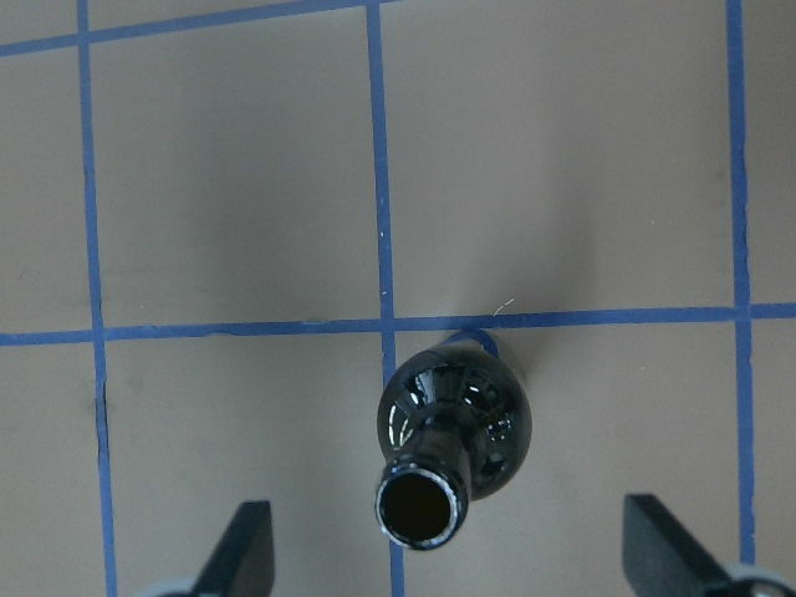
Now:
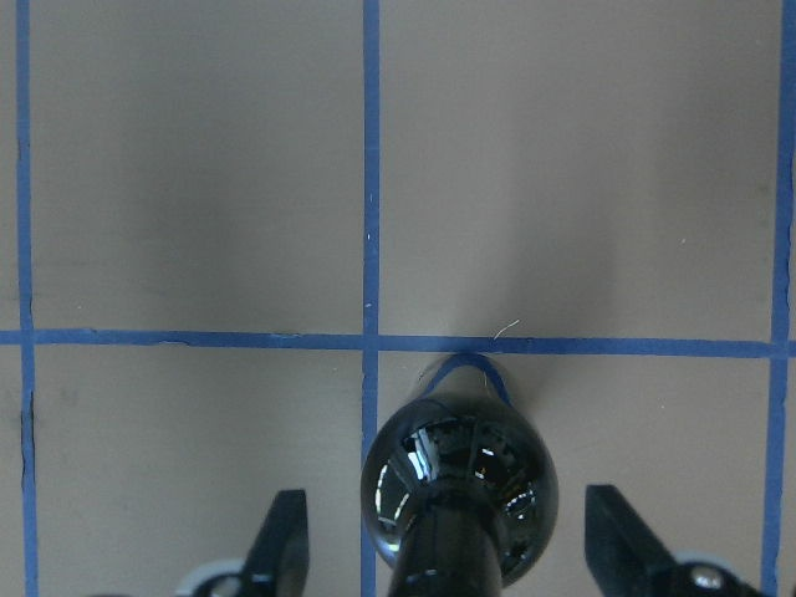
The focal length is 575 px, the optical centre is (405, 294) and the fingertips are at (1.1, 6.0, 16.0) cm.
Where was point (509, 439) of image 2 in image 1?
[492, 380]
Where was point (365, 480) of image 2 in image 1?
[380, 419]
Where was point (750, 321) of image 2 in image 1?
[715, 289]
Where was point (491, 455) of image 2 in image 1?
[477, 392]
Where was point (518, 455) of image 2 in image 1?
[498, 392]
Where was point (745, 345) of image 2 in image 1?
[712, 310]
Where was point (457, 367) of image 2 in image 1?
[460, 340]
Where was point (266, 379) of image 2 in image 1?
[301, 361]
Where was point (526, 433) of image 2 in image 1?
[507, 377]
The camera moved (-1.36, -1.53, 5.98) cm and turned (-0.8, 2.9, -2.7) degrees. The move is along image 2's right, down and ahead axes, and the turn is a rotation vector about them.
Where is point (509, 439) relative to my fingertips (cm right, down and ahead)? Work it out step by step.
Same point in image 1: (492, 380)
Lens distortion: small
Corrected for the turn = (492, 380) rotated by (0.8, -2.9, 2.7) degrees = (458, 375)
Shift in y = 375 − 439 = -64 px
Pixels from centre = 375 − 294 = 81 px
Depth = (focal length × move down − pixels from centre × move ahead) / shift = (575 × (-1.53) − 81 × 5.98) / (-64) = (-879.75 − 484.38) / (-64) = -1364.13 / (-64) = 21.3 cm
Right of the camera = (x − centre x) × depth / focal length = (509 − 405) × 21.3 / 575 = 3.9 cm
Down from the camera = (y − centre y) × depth / focal length = (439 − 294) × 21.3 / 575 = 5.4 cm
From the fingertips = (right, down, depth) − fingertips = (3.9, 5.4, 21.3) − (1.1, 6.0, 16.0) = (2.8, -0.6, 5.3) cm
Is that point where the fingertips would close? no
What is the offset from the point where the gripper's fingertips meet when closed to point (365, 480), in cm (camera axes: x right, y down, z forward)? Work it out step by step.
Same point in image 1: (380, 419)
Lens distortion: small
Corrected for the turn = (380, 419) rotated by (0.8, -2.9, 2.7) degrees = (345, 409)
Shift in y = 409 − 480 = -71 px
Pixels from centre = 409 − 294 = 115 px
Depth = (focal length × move down − pixels from centre × move ahead) / shift = (575 × (-1.53) − 115 × 5.98) / (-71) = (-879.75 − 687.7) / (-71) = -1567.45 / (-71) = 22.1 cm
Right of the camera = (x − centre x) × depth / focal length = (365 − 405) × 22.1 / 575 = -1.5 cm
Down from the camera = (y − centre y) × depth / focal length = (480 − 294) × 22.1 / 575 = 7.1 cm
From the fingertips = (right, down, depth) − fingertips = (-1.5, 7.1, 22.1) − (1.1, 6.0, 16.0) = (-2.6, 1.1, 6.1) cm
Is that point where the fingertips would close? no
